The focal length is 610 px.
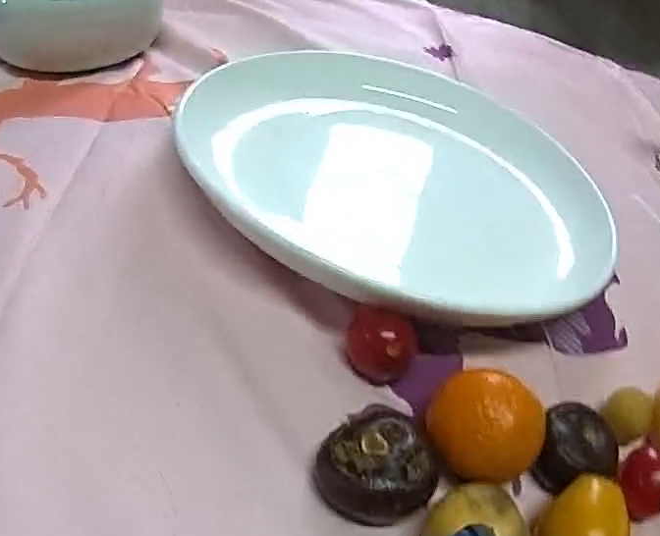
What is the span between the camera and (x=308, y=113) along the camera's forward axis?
1.263 ft

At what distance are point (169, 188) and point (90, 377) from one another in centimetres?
12.5

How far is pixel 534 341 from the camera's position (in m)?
0.289

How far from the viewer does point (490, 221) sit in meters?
0.346

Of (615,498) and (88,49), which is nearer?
(615,498)

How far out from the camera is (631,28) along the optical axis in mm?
1061

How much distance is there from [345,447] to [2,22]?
1.199ft

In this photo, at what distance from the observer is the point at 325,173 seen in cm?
34.1

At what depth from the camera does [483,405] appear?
0.673 feet

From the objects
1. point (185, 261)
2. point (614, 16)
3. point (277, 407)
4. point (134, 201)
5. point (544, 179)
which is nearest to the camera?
point (277, 407)

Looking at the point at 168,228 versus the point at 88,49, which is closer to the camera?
the point at 168,228

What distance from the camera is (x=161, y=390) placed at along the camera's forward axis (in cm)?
21.8

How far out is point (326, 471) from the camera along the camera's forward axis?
197 millimetres

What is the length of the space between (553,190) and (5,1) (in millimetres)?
386

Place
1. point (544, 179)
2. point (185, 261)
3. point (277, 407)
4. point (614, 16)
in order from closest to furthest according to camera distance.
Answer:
1. point (277, 407)
2. point (185, 261)
3. point (544, 179)
4. point (614, 16)

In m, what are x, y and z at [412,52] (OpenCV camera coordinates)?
(0.078, -0.190, 0.508)

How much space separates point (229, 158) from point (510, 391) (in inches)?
7.67

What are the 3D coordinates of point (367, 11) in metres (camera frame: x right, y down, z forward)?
(0.048, -0.256, 0.567)

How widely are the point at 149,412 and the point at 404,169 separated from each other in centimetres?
22.3

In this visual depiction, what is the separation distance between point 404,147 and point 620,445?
22.2 cm

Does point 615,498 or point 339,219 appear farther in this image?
point 339,219

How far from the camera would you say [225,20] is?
1.580 ft

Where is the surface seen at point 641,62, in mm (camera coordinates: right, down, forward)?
(676, -446, 1107)
